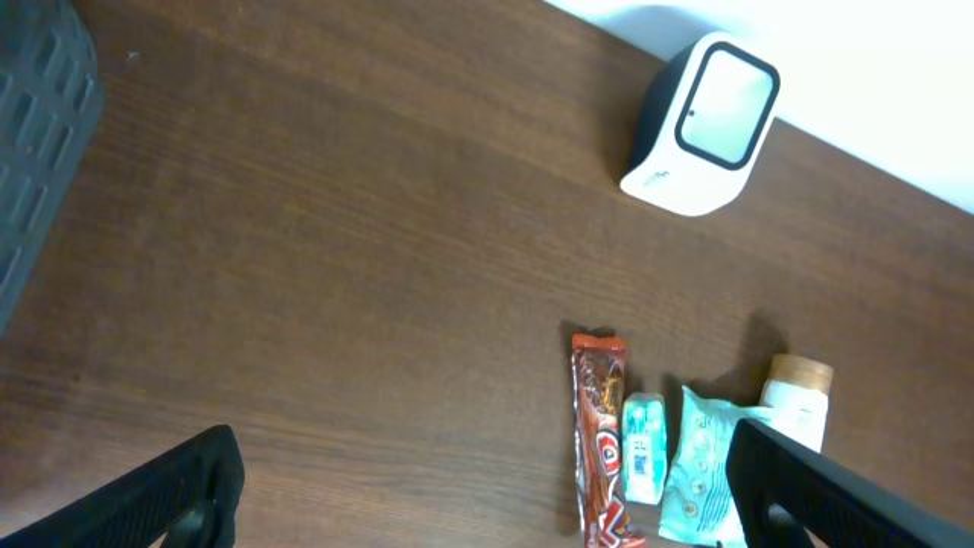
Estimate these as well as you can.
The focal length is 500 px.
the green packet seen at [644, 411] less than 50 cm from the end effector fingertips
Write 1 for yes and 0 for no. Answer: 1
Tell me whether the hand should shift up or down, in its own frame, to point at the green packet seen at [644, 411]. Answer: down
